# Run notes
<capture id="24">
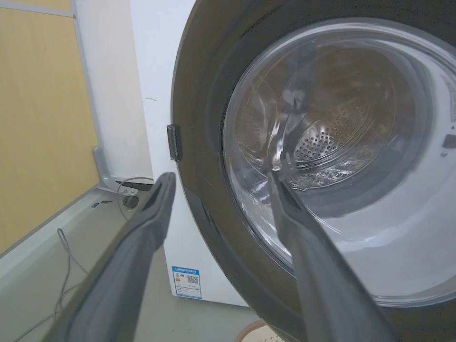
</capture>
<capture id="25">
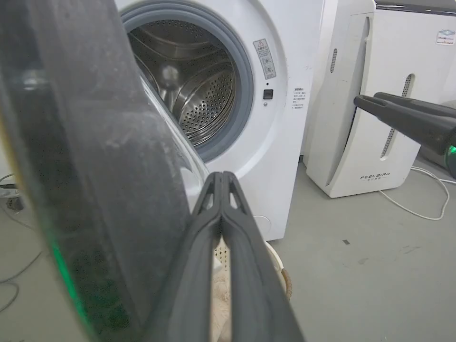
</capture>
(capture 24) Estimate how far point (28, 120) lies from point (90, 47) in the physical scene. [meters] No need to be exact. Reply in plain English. As the crow flies, point (90, 47) to point (28, 120) is 0.37m.
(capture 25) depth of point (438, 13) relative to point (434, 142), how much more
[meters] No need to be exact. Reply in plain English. The camera's distance to point (438, 13) is greater than its distance to point (434, 142) by 0.44m.
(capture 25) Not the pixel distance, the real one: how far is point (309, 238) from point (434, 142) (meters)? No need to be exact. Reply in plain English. The Euclidean distance from point (309, 238) to point (434, 142) measures 0.64m.
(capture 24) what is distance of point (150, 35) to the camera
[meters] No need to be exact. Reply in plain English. The camera sees point (150, 35) at a depth of 0.34m.
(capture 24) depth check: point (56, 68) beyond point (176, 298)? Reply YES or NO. YES.
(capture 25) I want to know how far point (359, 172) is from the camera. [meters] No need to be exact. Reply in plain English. The estimated depth of point (359, 172) from the camera is 0.92m.
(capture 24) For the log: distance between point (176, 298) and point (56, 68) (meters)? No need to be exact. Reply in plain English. Straight-line distance, point (176, 298) to point (56, 68): 0.87m.
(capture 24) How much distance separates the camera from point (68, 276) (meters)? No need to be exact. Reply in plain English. The camera sees point (68, 276) at a depth of 0.71m.
